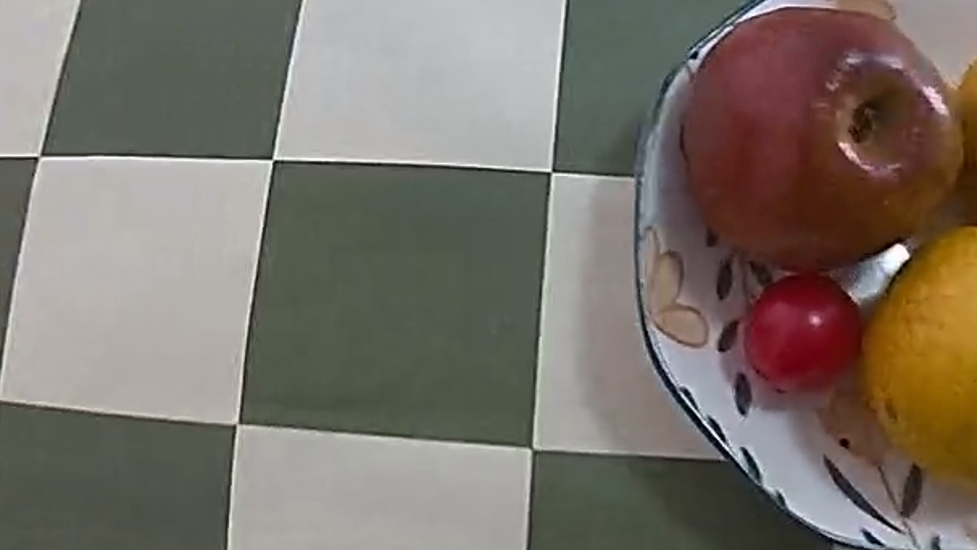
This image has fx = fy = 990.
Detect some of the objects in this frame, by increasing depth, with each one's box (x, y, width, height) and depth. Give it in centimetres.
dark red apple: [682, 8, 280, 263], 20.0 cm
small red fruit: [743, 273, 120, 119], 22.3 cm

